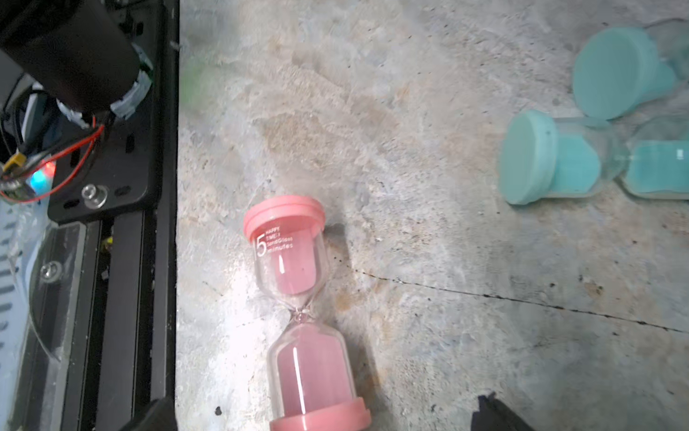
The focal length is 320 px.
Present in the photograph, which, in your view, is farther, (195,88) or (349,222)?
(195,88)

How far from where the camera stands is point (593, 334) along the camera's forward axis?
159mm

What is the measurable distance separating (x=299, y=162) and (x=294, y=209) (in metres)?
0.067

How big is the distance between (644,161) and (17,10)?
32.1 centimetres

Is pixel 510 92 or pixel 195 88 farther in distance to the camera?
pixel 195 88

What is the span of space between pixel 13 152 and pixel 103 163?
0.294 ft

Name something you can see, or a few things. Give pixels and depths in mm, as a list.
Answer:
- black rail [135, 260]: 186 mm
- pink hourglass [304, 324]: 143 mm

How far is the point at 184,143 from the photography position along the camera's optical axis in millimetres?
224

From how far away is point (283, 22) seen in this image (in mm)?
270

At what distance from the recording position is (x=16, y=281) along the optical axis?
0.182 meters

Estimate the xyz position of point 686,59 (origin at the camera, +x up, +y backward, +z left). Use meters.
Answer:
(0.085, -0.212, -0.202)

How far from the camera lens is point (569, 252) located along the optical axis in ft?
0.580

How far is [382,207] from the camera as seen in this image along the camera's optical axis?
0.194m

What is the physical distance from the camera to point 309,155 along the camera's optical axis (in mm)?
213

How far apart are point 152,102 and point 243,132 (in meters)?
0.071

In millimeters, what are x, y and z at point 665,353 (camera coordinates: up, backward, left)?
(-60, -155, -147)

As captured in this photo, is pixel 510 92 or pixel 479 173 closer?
pixel 479 173

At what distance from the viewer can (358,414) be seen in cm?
12.1
